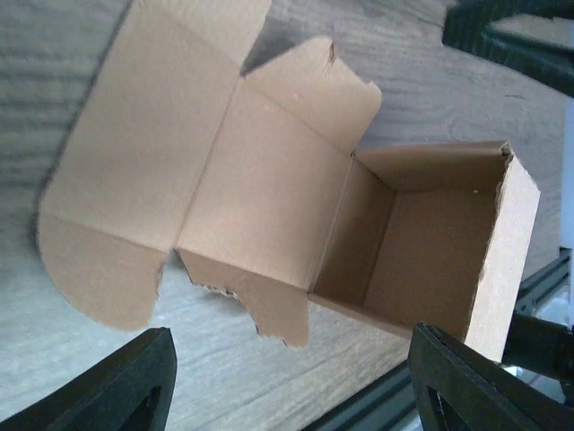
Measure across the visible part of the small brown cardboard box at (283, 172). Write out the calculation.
Actual size ~ 24.8 cm
Edges: (65, 151), (537, 198)
Size in pixels = sqrt((537 - 65)**2 + (198 - 151)**2) = 474 px
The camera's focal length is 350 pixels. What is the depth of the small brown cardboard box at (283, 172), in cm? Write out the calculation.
Distance from the camera = focal length * actual size / size in pixels = 350 * 24.8 / 474 = 18.3 cm
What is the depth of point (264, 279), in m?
0.211
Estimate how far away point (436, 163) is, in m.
0.217
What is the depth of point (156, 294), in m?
0.165
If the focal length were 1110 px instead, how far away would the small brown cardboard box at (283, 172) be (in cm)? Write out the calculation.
Distance from the camera = focal length * actual size / size in pixels = 1110 * 24.8 / 474 = 58.1 cm
